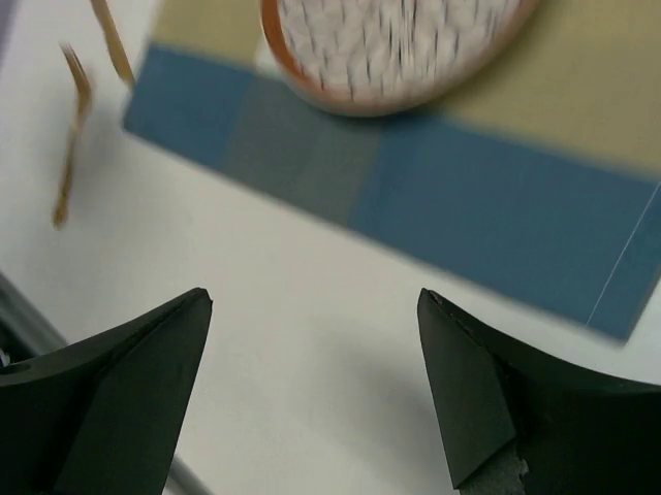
<question>Which is nearer to the camera, would you say: the plate @ (392, 41) or the fork @ (72, 134)?</question>
<answer>the plate</answer>
<question>Can you tell if the placemat @ (496, 217) is more than 4 in away from the camera? Yes or no?</question>
<answer>yes</answer>
<question>Tell me the distance between the camera and the spot at pixel (321, 242). Roughly is fine.</question>
<answer>~12 in</answer>
<question>Does the spot at pixel (215, 118) lie farther from the camera than the spot at pixel (554, 226)? Yes or no?</question>
<answer>yes</answer>
<question>Measure how far the fork @ (72, 134) and the placemat @ (496, 217) are from each other. Roughly is fine.</question>
<answer>~19 in</answer>
<question>In the actual world, the spot at pixel (542, 286) is how far from the plate @ (392, 41)? Roughly is fine.</question>
<answer>~8 in</answer>
<question>Has the spot at pixel (589, 316) got more than 5 in of space between it and the camera? Yes or no?</question>
<answer>yes</answer>
<question>Give me the range from the camera to the spot at pixel (542, 286). Roughly is fine.</question>
<answer>~9 in</answer>
